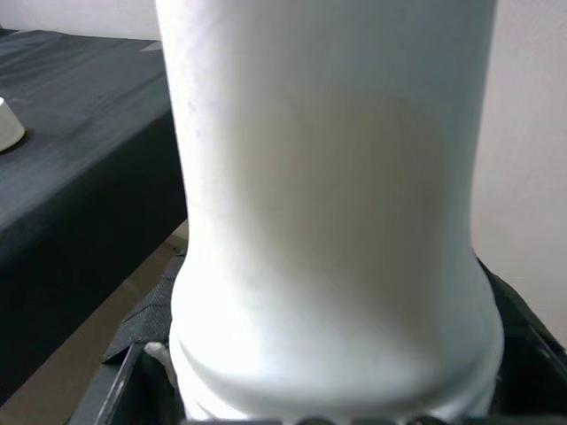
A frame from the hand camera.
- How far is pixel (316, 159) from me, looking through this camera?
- 5.2 cm
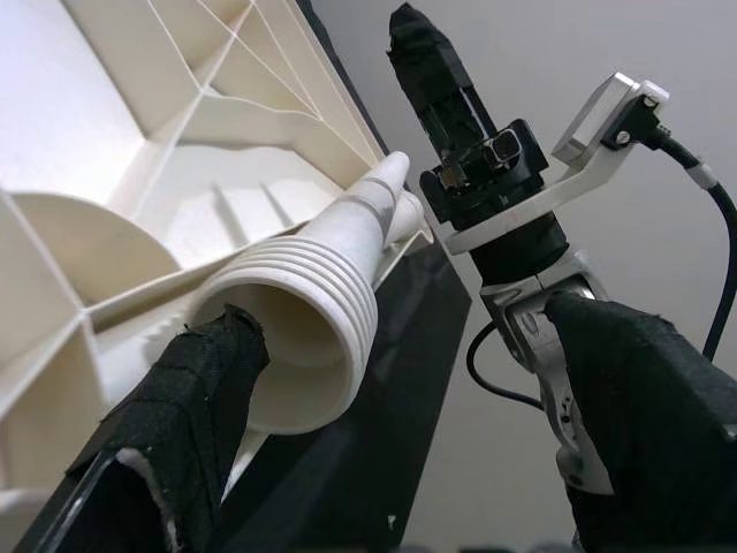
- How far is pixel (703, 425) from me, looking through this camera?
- 6.1 cm
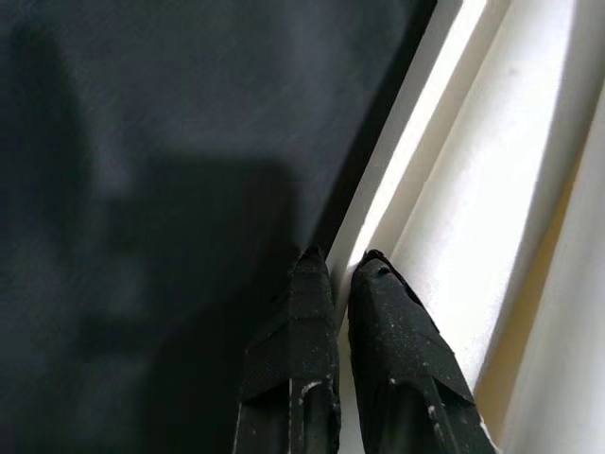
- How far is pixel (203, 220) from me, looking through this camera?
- 13.0 cm
